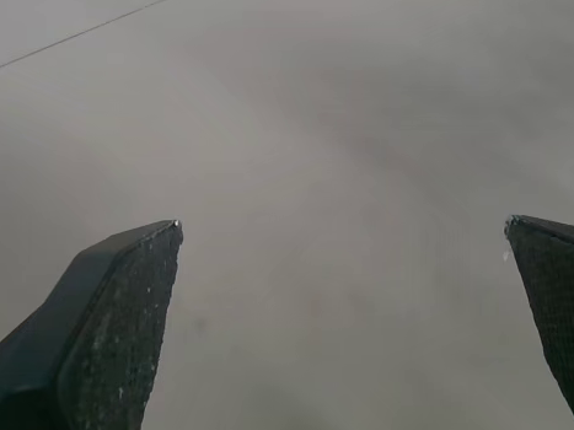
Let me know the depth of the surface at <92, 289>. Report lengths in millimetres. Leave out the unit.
68
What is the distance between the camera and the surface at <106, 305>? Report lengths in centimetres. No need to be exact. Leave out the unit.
7
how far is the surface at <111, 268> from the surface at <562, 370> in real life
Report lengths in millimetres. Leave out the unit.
75
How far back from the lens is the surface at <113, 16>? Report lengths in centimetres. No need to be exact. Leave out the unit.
32
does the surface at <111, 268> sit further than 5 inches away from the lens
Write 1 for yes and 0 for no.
0
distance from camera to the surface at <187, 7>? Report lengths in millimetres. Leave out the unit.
329
